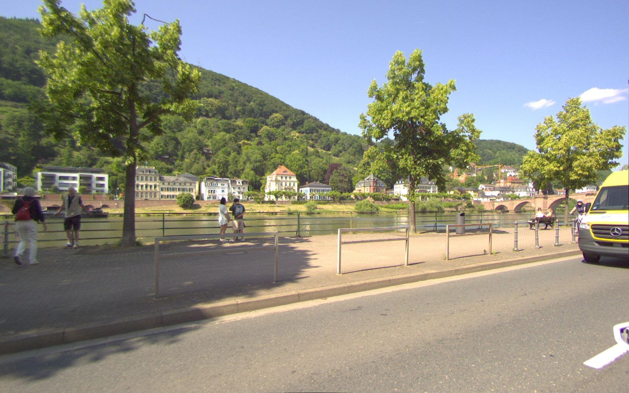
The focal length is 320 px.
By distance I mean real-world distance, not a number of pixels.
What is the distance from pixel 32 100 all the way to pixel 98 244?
15.0 feet

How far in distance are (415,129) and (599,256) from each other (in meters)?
8.72

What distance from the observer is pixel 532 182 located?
22.8 m

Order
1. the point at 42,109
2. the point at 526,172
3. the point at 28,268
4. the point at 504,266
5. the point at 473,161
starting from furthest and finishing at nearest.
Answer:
the point at 526,172
the point at 473,161
the point at 42,109
the point at 504,266
the point at 28,268

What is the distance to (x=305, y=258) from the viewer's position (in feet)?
27.8

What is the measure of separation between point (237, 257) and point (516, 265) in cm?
720

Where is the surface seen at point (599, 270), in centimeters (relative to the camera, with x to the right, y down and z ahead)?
(657, 160, 749)

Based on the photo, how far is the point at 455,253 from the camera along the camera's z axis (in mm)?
9155

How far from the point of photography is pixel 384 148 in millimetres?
16077

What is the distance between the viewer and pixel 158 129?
37.7 ft

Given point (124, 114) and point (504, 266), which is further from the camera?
point (124, 114)

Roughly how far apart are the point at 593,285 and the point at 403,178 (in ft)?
32.6

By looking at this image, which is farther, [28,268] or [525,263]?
[525,263]

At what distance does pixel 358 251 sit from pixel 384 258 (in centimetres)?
136

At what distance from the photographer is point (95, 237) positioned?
35.2ft

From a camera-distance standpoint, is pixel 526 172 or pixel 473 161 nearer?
pixel 473 161

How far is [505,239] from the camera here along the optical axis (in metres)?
12.9

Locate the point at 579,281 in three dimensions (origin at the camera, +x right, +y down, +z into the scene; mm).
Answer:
(5245, 1583, 6455)

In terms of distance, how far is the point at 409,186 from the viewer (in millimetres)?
15534

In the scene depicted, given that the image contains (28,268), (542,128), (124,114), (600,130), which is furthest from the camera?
(542,128)

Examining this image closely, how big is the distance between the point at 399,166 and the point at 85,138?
12.1 m

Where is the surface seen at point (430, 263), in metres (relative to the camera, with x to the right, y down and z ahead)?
(2.73, 1.49, 7.71)

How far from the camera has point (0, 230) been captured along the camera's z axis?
793 cm
